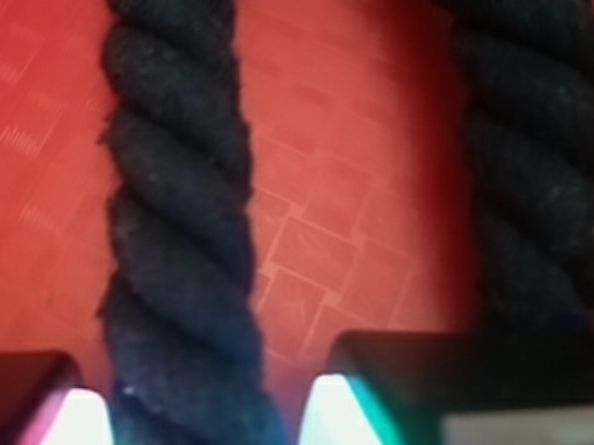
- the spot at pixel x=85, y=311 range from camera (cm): 7
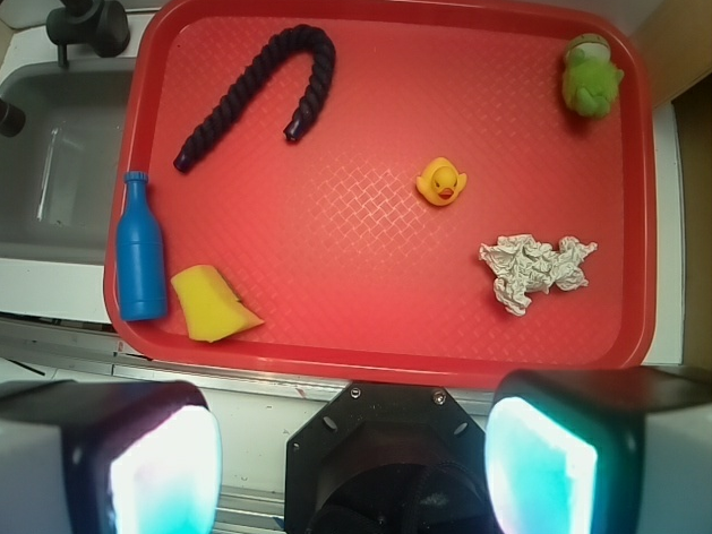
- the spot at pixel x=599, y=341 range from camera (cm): 28
